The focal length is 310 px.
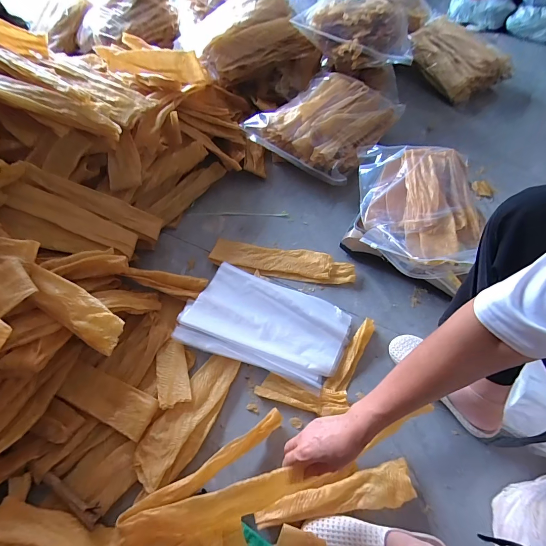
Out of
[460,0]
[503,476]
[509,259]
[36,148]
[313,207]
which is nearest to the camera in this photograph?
[509,259]

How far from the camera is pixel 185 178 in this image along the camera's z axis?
905 millimetres

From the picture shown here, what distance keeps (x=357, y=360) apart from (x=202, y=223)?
56.3 cm

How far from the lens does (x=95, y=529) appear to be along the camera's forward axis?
501mm

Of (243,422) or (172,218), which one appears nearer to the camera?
(243,422)

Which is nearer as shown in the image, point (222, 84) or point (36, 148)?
point (36, 148)

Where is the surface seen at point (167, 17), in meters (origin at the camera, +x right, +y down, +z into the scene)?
(-0.454, -1.104, 1.354)

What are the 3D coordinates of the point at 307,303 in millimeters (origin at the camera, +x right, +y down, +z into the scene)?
(81, 73, 741)

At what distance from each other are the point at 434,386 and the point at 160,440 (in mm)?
474

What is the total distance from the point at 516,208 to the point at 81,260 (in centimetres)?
74.2

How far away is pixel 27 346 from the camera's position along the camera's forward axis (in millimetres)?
532

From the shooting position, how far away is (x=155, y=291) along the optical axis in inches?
28.46

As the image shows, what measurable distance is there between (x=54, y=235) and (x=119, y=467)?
492 mm

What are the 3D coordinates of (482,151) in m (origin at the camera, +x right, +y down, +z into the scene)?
(0.750, -0.437, 1.123)

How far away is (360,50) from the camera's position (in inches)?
41.06

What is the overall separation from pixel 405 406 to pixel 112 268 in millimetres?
606

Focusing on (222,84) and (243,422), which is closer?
(243,422)

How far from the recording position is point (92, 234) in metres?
0.72

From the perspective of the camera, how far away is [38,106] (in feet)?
2.18

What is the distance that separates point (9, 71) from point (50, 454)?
79.1cm

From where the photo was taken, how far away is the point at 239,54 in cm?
105.7

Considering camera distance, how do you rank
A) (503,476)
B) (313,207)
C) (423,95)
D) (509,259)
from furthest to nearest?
(423,95), (313,207), (503,476), (509,259)

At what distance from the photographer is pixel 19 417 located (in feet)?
1.75
